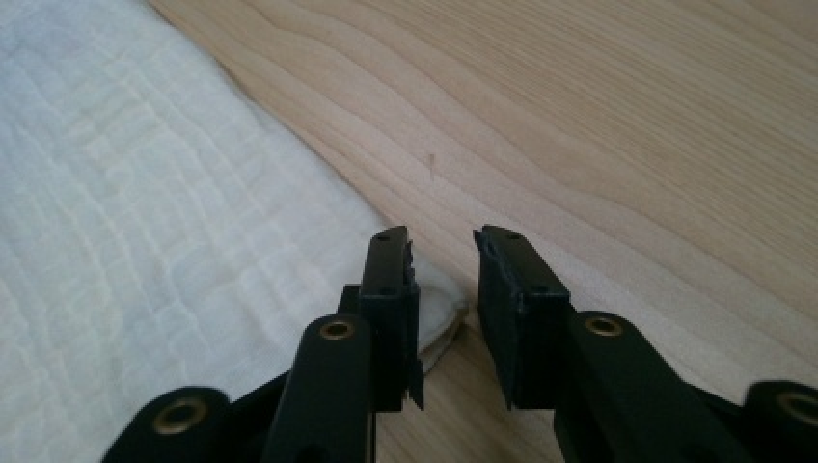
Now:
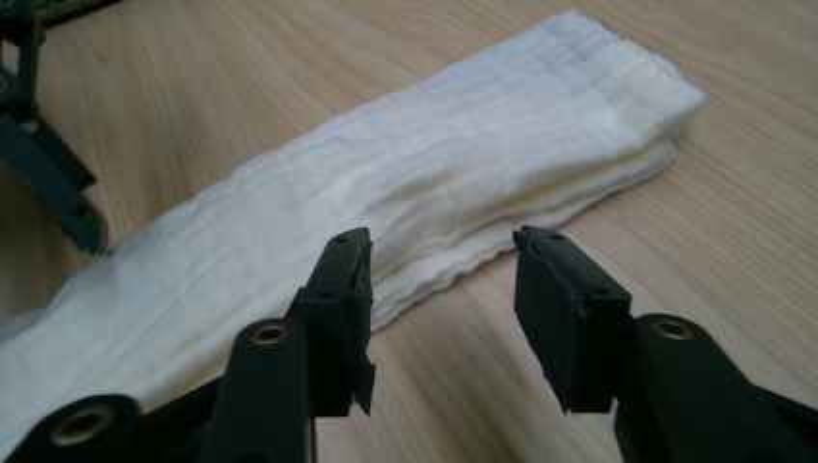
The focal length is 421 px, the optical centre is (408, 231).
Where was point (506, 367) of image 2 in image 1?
[271, 102]
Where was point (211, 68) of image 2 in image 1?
out of view
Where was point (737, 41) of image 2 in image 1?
out of view
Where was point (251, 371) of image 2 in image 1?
on the gripper
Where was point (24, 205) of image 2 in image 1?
out of view
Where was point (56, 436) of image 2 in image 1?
on the gripper
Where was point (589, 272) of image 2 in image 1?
on the gripper
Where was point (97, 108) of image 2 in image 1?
out of view
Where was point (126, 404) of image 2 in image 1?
on the gripper
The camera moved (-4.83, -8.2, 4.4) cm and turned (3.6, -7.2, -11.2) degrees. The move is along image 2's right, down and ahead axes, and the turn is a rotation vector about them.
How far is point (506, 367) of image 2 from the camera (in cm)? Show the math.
Match in image 1: (271, 102)
Lens distortion: small
Without the rotation = (271, 102) rotated by (-3.6, 7.2, 11.2) degrees = (353, 116)
Parallax in y = 116 - 367 = -251 px
Pixels from centre = 116 - 231 = -115 px
Depth = (focal length · move down - pixels from centre · move ahead) / parallax = (421 · (-8.2) - (-115) · 4.4) / (-251) = (-3452.2 - (-506)) / (-251) = -2946.2 / (-251) = 11.7 cm
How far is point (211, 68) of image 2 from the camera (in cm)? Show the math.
Match in image 1: out of view, so can't triangulate
Depth by eye ≈ 20.4 cm
